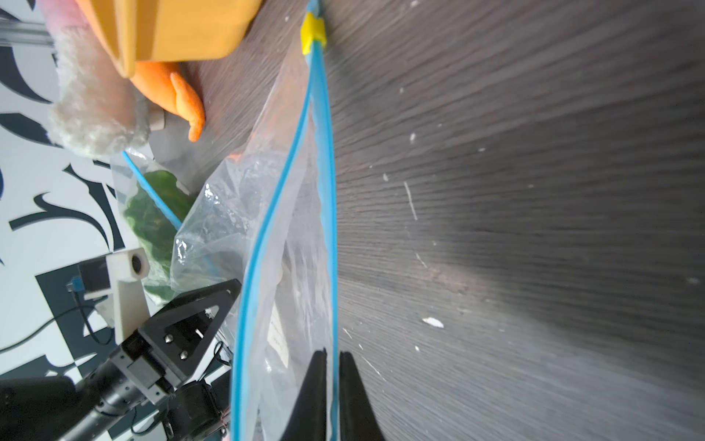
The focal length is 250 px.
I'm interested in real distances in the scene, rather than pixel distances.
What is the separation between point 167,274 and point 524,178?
16.38 inches

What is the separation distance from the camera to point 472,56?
0.073 meters

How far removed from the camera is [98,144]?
9.89 inches

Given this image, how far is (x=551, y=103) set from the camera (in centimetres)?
6.4

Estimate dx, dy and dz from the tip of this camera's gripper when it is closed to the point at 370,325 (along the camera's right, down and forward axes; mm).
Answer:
(19, 11, 62)

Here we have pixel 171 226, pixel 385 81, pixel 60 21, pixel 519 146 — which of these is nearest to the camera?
pixel 519 146

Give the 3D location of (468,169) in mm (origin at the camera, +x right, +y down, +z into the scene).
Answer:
(44, -17, 85)

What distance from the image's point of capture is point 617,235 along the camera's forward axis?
0.208 feet

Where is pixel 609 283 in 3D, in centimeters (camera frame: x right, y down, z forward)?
(7.5, 1.6, 6.8)

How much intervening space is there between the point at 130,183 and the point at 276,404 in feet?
1.079

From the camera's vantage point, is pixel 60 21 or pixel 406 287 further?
pixel 60 21

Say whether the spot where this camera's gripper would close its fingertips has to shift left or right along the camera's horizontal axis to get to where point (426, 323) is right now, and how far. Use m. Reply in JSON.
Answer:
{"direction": "right", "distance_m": 0.042}

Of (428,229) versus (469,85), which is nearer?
(469,85)

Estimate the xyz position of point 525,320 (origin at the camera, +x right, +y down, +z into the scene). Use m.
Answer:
(0.066, 0.032, 0.087)

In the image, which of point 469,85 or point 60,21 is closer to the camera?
point 469,85

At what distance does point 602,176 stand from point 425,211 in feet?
0.168

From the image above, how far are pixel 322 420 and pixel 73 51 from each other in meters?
0.372

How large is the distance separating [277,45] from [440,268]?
5.31 inches

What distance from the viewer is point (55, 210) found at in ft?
1.850

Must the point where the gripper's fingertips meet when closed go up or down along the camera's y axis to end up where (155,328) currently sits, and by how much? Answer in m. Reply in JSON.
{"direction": "down", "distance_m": 0.040}

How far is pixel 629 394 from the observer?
72 mm

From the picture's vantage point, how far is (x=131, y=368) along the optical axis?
22.1 cm

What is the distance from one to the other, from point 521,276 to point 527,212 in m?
0.021

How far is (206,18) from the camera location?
0.116 metres

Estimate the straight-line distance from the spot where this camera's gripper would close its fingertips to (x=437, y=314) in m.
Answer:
0.051

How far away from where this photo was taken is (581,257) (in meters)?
0.070

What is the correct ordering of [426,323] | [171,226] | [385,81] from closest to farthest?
1. [385,81]
2. [426,323]
3. [171,226]
